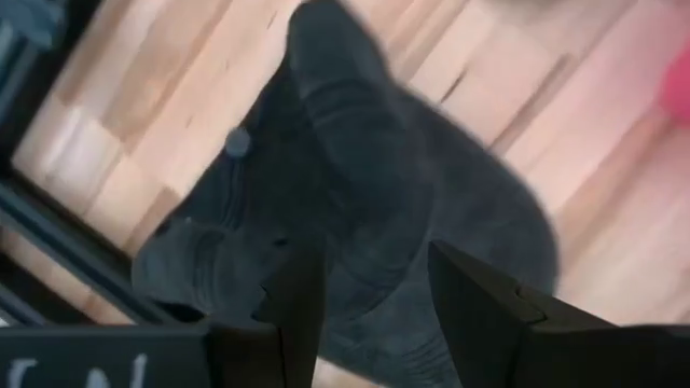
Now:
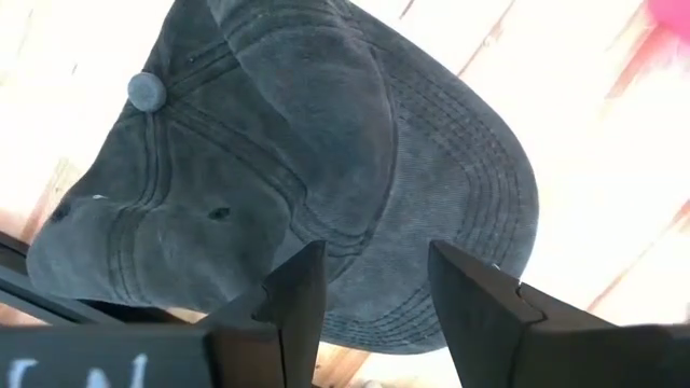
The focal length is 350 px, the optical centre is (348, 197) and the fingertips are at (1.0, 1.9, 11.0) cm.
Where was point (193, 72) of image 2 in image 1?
[276, 131]
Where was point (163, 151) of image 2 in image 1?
[242, 191]
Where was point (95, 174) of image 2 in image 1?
[190, 201]
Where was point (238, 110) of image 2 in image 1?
[307, 163]
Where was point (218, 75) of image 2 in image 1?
[295, 135]
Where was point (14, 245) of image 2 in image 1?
[117, 252]
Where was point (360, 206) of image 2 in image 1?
[397, 248]
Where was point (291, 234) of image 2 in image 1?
[339, 265]
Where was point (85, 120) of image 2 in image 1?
[190, 156]
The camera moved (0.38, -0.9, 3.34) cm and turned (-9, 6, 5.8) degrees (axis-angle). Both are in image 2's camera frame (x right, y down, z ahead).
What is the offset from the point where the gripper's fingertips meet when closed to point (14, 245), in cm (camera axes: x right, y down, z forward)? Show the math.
Same point in image 1: (117, 252)
Lens distortion: small
Without the rotation = (117, 252) rotated by (9, -6, -5.8) degrees = (70, 225)
Parallax in x = 70 - 14 = 56 px
Pixels from centre = 70 - 348 = -278 px
Depth = (focal length * move right - pixels from centre * move ahead) / parallax = (350 * 0.38 - (-278) * 3.34) / 56 = (133 - (-928.52)) / 56 = 1061.52 / 56 = 19.0 cm
Right of the camera: about -18.3 cm
Down from the camera: about 2.6 cm
From the fingertips = (right, down, depth) - fingertips = (-18.3, 2.6, 19.0) - (1.0, 1.9, 11.0) = (-19.3, 0.7, 8.0) cm
Is that point where the fingertips would close? no
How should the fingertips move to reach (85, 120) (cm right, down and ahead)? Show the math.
Same point in image 1: (190, 156)
Lens distortion: small
Without the rotation = (190, 156) rotated by (9, -6, -5.8) degrees = (131, 115)
Parallax in x = 131 - 85 = 46 px
Pixels from centre = 131 - 348 = -217 px
Depth = (focal length * move right - pixels from centre * move ahead) / parallax = (350 * 0.38 - (-217) * 3.34) / 46 = (133 - (-724.78)) / 46 = 857.78 / 46 = 18.6 cm
Right of the camera: about -14.1 cm
Down from the camera: about -4.2 cm
From the fingertips = (right, down, depth) - fingertips = (-14.1, -4.2, 18.6) - (1.0, 1.9, 11.0) = (-15.1, -6.1, 7.6) cm
Is that point where the fingertips would close? no
